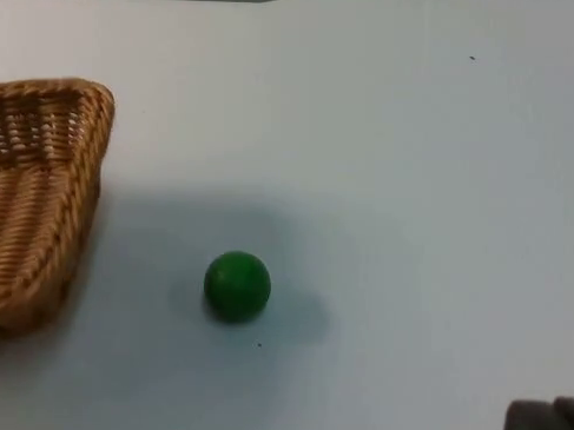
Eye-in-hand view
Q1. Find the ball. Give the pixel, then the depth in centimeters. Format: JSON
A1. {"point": [236, 284], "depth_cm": 44.8}

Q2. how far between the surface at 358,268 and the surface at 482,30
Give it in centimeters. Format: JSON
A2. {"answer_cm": 33.9}

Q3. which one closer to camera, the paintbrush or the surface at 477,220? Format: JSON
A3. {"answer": null}

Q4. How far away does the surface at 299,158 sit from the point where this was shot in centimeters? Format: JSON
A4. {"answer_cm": 58.7}

